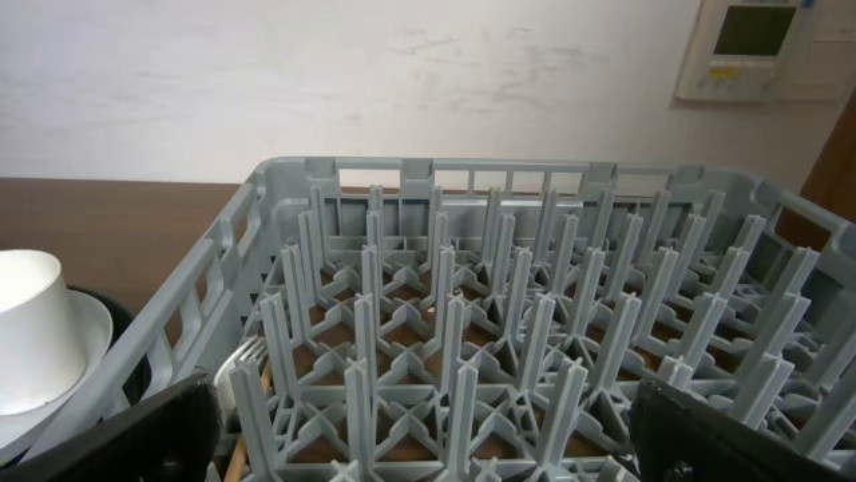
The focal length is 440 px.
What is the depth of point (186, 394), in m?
0.08
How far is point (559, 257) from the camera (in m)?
0.38
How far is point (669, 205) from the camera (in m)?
0.46
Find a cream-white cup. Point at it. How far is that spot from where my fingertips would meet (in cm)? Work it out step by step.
Where the fingertips would meet: at (423, 399), depth ≈ 9.5 cm
Cream-white cup: at (43, 355), depth ≈ 24.9 cm
Forward = object depth - fingertip depth = 24.9 - 9.5 = 15.4 cm
Right of the fingertips ≈ -22.1 cm
Down from the fingertips ≈ 3.2 cm
Distance = √(forward² + right² + down²) = √(15.4² + (-22.1)² + 3.2²) = 27.1 cm
